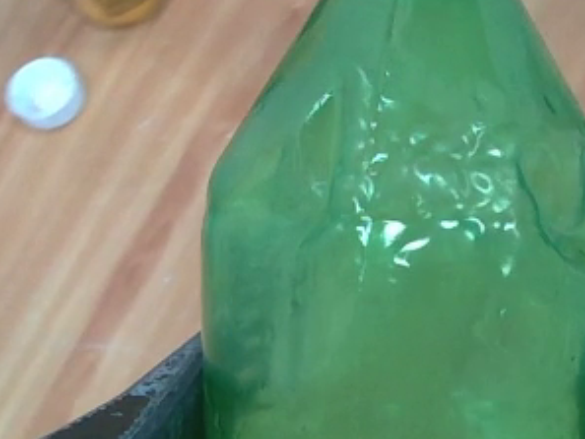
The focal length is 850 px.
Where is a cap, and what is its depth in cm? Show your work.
Pixel: (42, 89)
Opposite edges: (21, 119), (73, 67)
Apparent span = √((73 - 21)² + (119 - 67)²) = 74 px
Physical span ≈ 3.2 cm
Depth = focal length × physical span / apparent span = 850 × 3.2 / 74 = 36.8 cm
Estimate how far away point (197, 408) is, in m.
0.114
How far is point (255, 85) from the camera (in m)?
0.373
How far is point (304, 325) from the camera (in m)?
0.101
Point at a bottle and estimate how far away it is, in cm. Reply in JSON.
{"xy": [414, 221], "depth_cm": 9.9}
